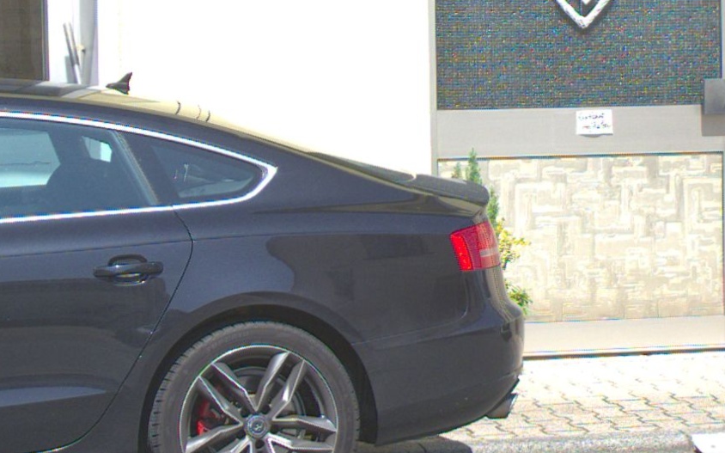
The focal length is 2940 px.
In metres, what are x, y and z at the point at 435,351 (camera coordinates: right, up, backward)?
(0.22, -0.38, -9.10)

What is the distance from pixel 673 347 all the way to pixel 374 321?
3859 mm

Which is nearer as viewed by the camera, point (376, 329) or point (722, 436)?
point (376, 329)

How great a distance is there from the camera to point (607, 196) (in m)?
12.5

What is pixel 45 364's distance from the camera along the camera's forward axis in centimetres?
878

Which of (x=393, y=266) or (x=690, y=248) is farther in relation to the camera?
(x=690, y=248)

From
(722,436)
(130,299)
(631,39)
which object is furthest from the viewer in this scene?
(631,39)

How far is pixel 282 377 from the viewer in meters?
9.27

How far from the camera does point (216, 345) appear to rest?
892 cm

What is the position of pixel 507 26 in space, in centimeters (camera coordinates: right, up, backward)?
(61, 84, -1237)

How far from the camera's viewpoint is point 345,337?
9338 millimetres

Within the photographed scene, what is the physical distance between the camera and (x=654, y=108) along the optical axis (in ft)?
41.2

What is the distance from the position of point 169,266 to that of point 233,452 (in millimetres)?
611

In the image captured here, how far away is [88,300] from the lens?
8.77 meters

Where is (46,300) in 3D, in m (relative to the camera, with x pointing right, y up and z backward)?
(-0.94, -0.22, -8.75)

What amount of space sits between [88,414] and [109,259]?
0.46 meters

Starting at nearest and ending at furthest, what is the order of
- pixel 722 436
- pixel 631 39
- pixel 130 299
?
pixel 130 299
pixel 722 436
pixel 631 39

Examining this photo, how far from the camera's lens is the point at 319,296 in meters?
8.98

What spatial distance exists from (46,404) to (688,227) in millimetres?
4557

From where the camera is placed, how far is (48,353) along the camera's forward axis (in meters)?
8.70

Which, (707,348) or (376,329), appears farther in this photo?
(707,348)

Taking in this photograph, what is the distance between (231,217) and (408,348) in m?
0.70

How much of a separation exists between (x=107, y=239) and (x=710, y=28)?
4.62 m
